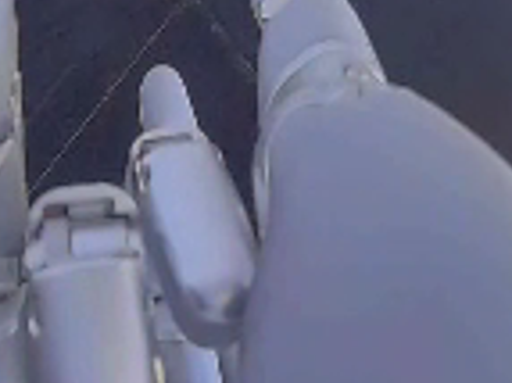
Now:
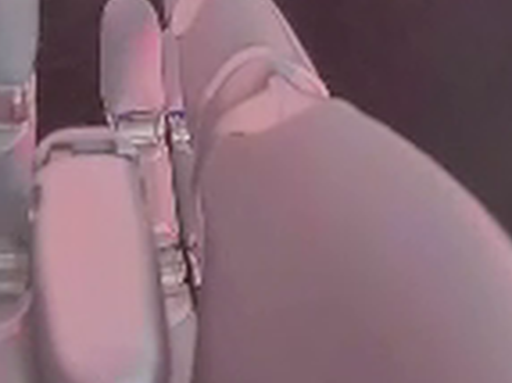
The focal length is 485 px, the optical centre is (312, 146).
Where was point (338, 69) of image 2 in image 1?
hidden
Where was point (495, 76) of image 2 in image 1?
[430, 21]
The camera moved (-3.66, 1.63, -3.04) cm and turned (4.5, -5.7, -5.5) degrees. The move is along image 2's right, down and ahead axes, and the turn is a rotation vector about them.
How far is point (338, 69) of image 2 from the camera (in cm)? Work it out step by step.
In image 1: hidden, so can't triangulate
Depth ≈ 108.4 cm
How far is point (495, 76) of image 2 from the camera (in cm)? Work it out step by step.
In image 1: (430, 21)
Lens distortion: too large to triangulate
Depth ≈ 101.9 cm
